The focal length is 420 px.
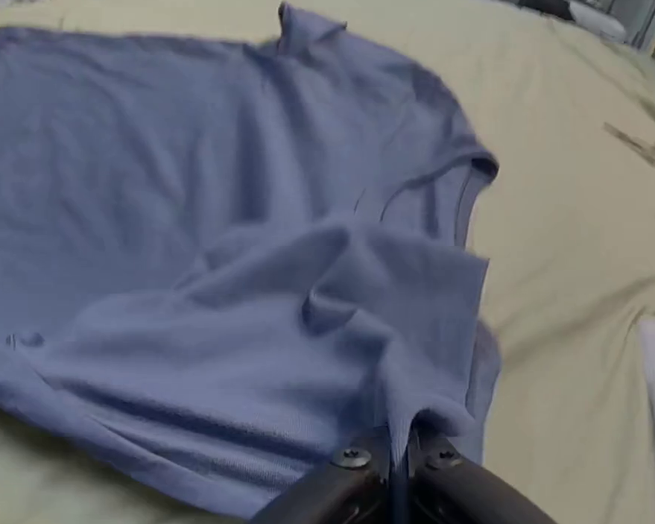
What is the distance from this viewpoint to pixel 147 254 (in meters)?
0.257

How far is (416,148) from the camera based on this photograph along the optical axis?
0.354 m

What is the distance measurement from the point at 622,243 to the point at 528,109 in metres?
0.215

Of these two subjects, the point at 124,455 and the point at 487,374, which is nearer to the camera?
the point at 124,455

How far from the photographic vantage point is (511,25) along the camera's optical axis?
0.689 meters

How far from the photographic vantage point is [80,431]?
0.148 m

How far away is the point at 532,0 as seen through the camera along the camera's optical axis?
195.8cm

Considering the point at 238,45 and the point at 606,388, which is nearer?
the point at 606,388

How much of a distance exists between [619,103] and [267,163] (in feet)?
1.760

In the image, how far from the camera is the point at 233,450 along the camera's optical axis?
0.484 feet

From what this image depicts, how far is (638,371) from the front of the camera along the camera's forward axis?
217 mm

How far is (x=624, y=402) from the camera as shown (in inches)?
8.02

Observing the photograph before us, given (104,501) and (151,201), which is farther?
(151,201)

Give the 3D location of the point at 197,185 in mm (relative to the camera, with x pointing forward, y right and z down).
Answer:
(300, -96, -55)

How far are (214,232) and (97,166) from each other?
130 mm

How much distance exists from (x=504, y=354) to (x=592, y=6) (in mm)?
2812

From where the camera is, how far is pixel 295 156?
0.334 metres

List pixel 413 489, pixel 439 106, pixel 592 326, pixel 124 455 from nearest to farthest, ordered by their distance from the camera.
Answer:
pixel 413 489 → pixel 124 455 → pixel 592 326 → pixel 439 106

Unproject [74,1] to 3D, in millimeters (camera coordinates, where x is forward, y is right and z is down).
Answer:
(600, -488, -455)

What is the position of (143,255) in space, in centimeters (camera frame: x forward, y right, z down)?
(25.7, -11.8, -0.4)

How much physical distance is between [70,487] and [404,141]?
1.138ft

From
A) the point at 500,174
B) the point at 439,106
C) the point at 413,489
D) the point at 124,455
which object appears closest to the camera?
the point at 413,489

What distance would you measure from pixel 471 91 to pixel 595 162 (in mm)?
167
